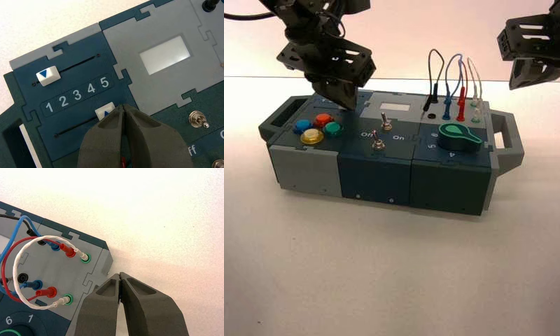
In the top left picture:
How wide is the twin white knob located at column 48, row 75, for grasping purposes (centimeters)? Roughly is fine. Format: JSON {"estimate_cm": 2}
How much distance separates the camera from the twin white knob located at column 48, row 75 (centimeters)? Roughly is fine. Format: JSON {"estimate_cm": 14}
